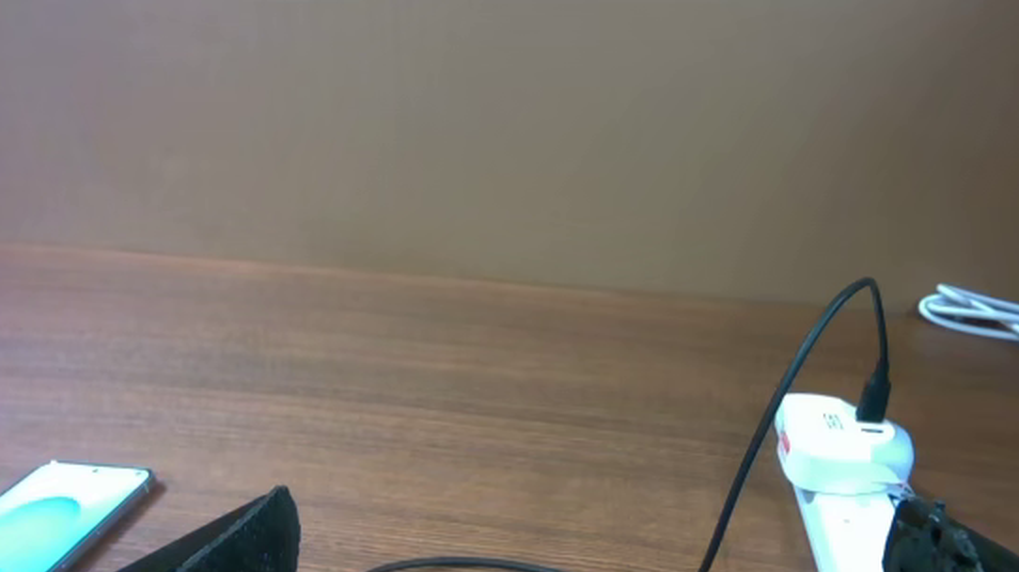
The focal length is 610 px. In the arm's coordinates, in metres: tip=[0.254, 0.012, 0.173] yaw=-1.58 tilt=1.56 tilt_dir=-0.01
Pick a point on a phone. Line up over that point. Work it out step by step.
Phone: at (70, 499)
Going straight down, the gripper lands: below the image
Gap right in the image ~ -0.274 m
Gap up in the image ~ 0.177 m
Image right, in the arm's axes = (cos(yaw), sin(yaw)) = (cos(-1.58), sin(-1.58)) = (-0.009, -1.000)
Image up, in the arm's axes = (-sin(yaw), cos(yaw)) = (1.000, -0.009)
Move = gap right * image right + gap up * image up = -0.274 * (-0.009, -1.000) + 0.177 * (1.000, -0.009) = (0.179, 0.272) m
Target = tip + move = (0.254, 0.012) + (0.179, 0.272) = (0.433, 0.284) m
Distance to move = sqrt(0.179**2 + 0.272**2) = 0.326 m
Lined up before moving (within 0.02 m)? 0.326 >= 0.02, so no
